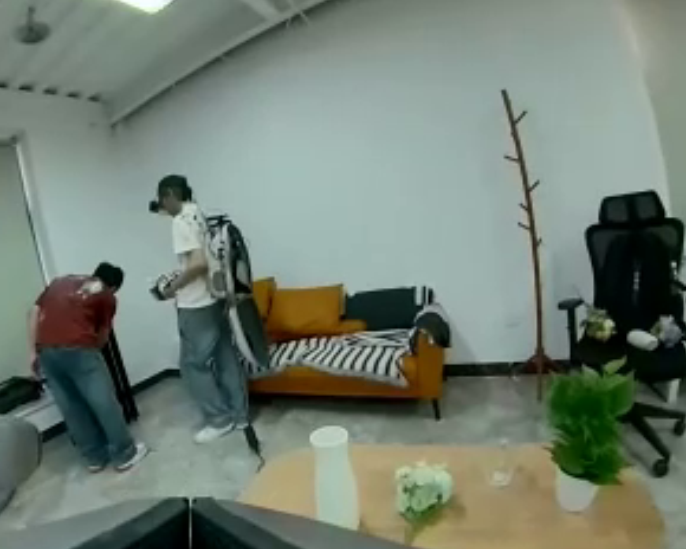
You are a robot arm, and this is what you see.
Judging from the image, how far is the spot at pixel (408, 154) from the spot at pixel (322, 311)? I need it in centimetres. 118.7cm
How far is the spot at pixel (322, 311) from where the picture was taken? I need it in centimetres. 256.5cm
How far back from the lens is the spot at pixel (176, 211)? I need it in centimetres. 195.4cm
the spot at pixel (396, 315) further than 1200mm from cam yes
